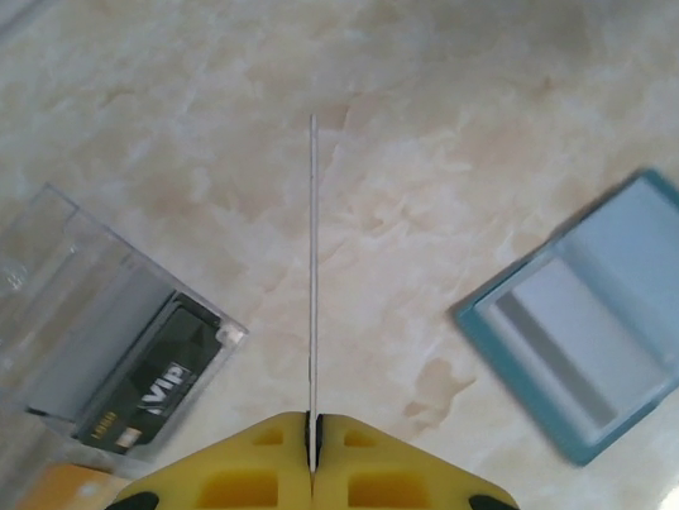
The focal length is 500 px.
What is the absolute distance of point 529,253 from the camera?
0.311 metres

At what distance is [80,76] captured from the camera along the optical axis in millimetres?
374

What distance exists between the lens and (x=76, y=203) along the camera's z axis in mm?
342

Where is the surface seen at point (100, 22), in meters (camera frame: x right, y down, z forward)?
(-0.193, -0.188, 0.389)

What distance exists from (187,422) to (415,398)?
13.6 centimetres

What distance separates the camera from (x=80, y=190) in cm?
34.4

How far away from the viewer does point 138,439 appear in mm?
271

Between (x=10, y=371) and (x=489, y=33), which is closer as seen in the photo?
(x=10, y=371)

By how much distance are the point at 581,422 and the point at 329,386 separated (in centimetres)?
13.8

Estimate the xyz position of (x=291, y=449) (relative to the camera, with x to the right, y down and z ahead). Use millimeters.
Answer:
(-7, 30, 76)

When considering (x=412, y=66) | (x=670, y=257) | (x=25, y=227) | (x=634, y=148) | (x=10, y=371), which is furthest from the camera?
(x=412, y=66)

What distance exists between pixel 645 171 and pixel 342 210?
189 mm

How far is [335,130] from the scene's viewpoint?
0.346 metres

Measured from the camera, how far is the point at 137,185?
343 mm

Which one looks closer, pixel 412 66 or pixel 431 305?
pixel 431 305

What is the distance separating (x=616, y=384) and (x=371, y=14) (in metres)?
0.296

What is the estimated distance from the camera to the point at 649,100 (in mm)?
338
